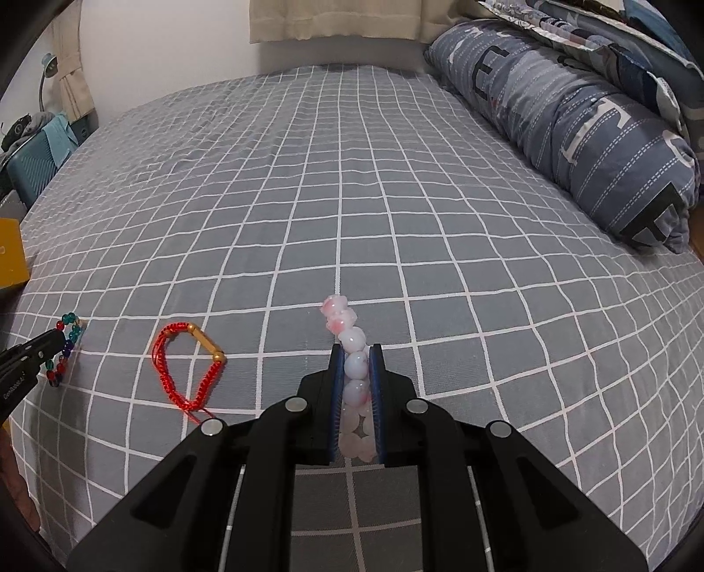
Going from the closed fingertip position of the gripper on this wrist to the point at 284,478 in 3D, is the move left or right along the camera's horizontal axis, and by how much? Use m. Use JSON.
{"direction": "left", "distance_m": 0.017}

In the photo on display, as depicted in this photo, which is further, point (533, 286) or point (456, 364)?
point (533, 286)

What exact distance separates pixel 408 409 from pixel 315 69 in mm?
964

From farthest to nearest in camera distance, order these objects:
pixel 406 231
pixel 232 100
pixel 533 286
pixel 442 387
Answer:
pixel 232 100
pixel 406 231
pixel 533 286
pixel 442 387

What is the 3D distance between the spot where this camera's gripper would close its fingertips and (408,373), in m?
0.044

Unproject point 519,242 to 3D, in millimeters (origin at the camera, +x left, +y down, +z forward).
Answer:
(-166, -46, 245)

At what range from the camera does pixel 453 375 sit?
15.9 cm

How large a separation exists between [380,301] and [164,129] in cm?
78.2

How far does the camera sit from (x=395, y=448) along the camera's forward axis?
61 millimetres

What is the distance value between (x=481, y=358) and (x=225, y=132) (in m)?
0.597

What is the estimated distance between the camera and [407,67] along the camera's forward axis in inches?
28.44

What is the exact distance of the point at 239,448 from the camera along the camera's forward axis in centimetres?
5.9

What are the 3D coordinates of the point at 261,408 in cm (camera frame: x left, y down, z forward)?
(5.7, 7.1, 13.9)

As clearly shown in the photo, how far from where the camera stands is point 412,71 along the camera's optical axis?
2.386ft

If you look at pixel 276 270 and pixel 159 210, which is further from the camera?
pixel 159 210

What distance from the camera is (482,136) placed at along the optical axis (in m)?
0.488

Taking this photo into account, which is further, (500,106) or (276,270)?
(500,106)

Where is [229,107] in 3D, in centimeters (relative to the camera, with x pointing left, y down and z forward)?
(35.7, -49.2, 56.0)

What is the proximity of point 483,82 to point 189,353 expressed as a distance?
2.344ft

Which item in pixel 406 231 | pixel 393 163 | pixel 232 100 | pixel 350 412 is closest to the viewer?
pixel 350 412

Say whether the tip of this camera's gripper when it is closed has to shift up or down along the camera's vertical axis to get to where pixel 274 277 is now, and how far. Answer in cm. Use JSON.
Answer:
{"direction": "up", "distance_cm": 4.4}

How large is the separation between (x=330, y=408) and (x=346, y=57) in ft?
3.368

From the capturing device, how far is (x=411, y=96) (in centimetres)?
58.5

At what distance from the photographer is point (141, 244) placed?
234mm

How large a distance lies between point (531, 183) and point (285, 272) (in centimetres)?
41.1

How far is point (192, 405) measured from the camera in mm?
129

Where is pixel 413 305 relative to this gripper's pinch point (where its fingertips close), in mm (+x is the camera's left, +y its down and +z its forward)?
(-38, -23, 63)
